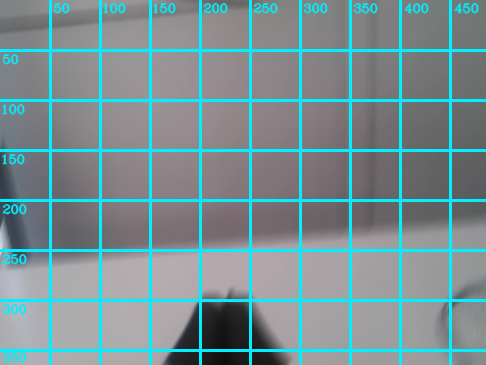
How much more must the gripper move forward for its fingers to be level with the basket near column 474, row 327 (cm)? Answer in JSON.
{"answer_cm": 27.6}

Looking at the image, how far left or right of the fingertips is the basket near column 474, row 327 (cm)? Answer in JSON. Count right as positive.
{"right_cm": 24.2}

